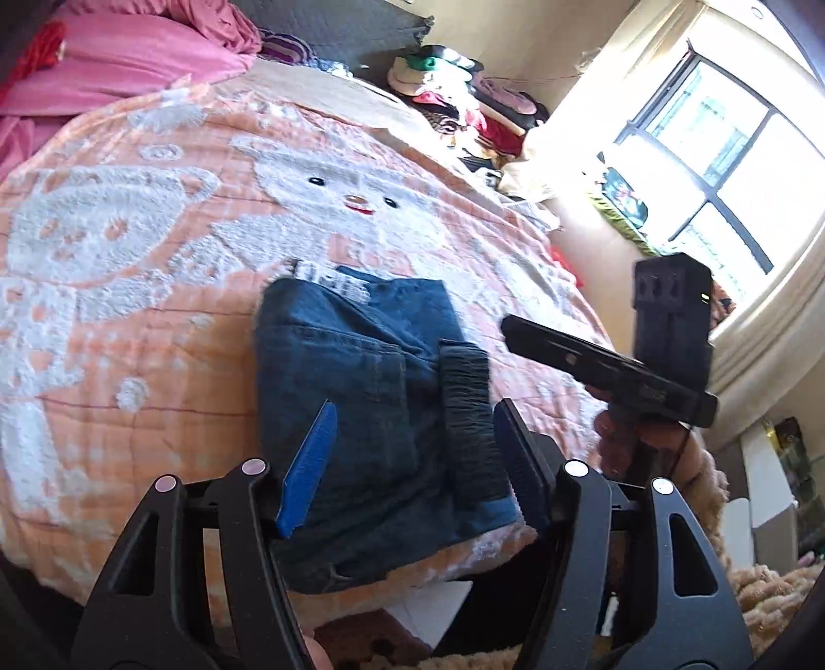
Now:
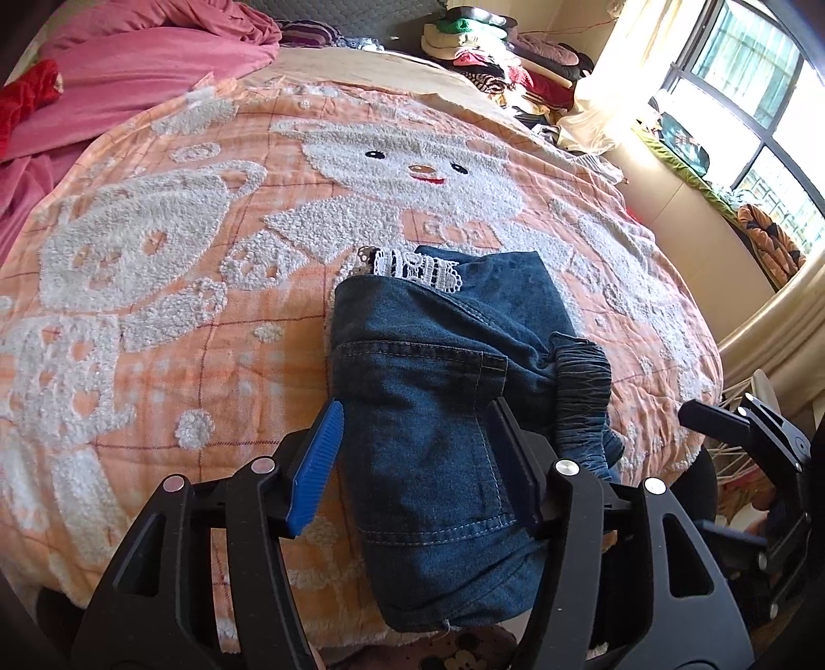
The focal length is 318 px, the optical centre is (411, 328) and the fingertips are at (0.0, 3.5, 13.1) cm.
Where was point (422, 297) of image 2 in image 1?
[333, 300]
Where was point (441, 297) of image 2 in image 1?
[349, 303]
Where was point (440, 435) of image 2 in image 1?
[339, 412]
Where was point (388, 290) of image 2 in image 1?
[307, 290]
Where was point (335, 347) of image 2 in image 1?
[258, 333]
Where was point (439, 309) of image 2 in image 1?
[346, 311]
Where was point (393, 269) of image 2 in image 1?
[310, 278]
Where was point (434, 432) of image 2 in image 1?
[337, 413]
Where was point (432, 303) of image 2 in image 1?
[341, 306]
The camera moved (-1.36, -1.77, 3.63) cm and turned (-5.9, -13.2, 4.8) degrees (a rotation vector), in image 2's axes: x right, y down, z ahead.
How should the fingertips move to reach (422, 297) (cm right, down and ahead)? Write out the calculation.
Match in image 1: (333, 300)
Lens distortion: too large to triangulate
Depth ≈ 17.1 cm
Right of the camera = (x − centre x) × depth / focal length = (422 − 411) × 17.1 / 318 = 0.6 cm
Down from the camera = (y − centre y) × depth / focal length = (297 − 328) × 17.1 / 318 = -1.7 cm
From the fingertips = (right, down, depth) − fingertips = (0.6, -1.7, 17.1) − (0.0, 3.5, 13.1) = (0.6, -5.2, 4.0) cm
Would closing now pinch that exact spot? no
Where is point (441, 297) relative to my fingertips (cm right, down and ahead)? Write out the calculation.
Match in image 1: (349, 303)
Lens distortion: too large to triangulate
Depth ≈ 17.4 cm
Right of the camera = (x − centre x) × depth / focal length = (441 − 411) × 17.4 / 318 = 1.6 cm
Down from the camera = (y − centre y) × depth / focal length = (297 − 328) × 17.4 / 318 = -1.7 cm
From the fingertips = (right, down, depth) − fingertips = (1.6, -1.7, 17.4) − (0.0, 3.5, 13.1) = (1.6, -5.2, 4.3) cm
Would closing now pinch that exact spot? no
